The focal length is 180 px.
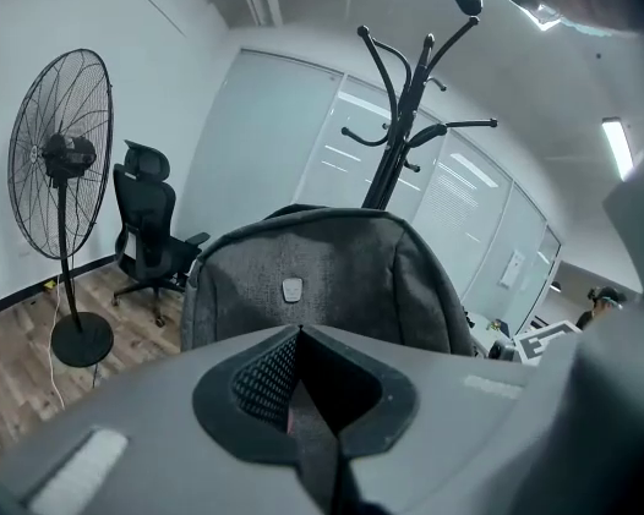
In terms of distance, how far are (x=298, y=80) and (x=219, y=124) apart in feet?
2.601

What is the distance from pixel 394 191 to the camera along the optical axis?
4.946ft

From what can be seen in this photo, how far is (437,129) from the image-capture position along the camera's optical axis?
0.790 ft

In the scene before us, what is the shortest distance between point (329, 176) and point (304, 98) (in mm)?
720

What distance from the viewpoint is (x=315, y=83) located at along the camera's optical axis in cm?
117.6

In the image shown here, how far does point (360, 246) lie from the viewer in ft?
0.612

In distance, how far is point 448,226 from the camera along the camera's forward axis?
1623mm

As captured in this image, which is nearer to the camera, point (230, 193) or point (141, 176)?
point (141, 176)

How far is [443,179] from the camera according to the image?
4.858 feet

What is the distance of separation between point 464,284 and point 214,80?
327.3 centimetres

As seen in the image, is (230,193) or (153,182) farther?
(230,193)

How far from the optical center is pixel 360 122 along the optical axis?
1311 mm

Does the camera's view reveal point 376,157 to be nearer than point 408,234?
No

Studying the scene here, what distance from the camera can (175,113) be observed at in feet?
3.082

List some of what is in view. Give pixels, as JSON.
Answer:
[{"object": "dark strap", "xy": [318, 449]}]

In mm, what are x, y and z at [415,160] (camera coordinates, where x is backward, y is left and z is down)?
(-1428, -841, -825)

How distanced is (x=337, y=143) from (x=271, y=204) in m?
0.760

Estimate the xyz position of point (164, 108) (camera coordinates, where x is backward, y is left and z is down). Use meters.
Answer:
(-0.829, 1.167, -1.125)
